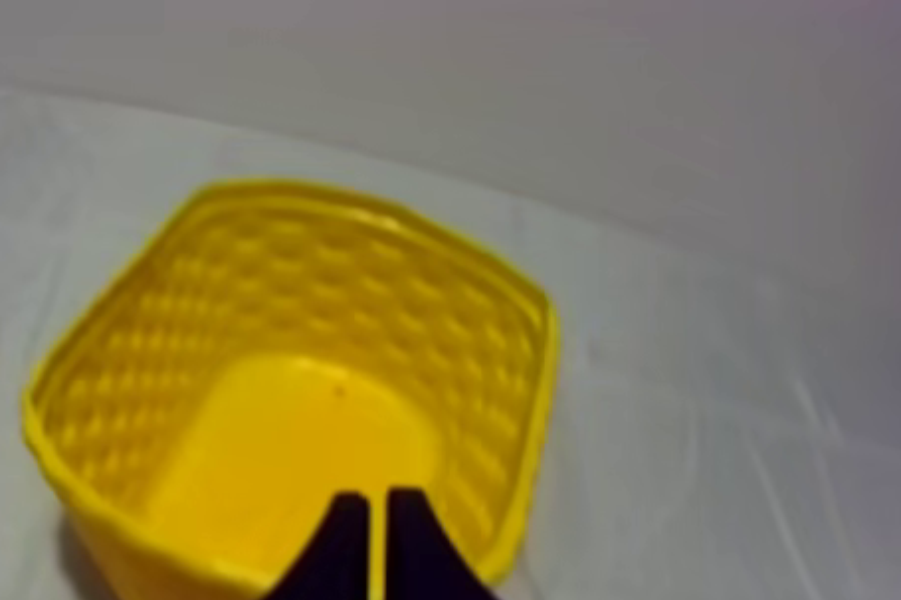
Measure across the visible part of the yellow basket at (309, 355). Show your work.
Real size ≈ 18.2 cm
Edges: (37, 374), (534, 474)
Size in pixels = √((534 - 37)² + (474 - 374)²) = 507 px
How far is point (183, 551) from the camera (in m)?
0.213
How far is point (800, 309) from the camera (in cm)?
64.0
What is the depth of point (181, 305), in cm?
35.4
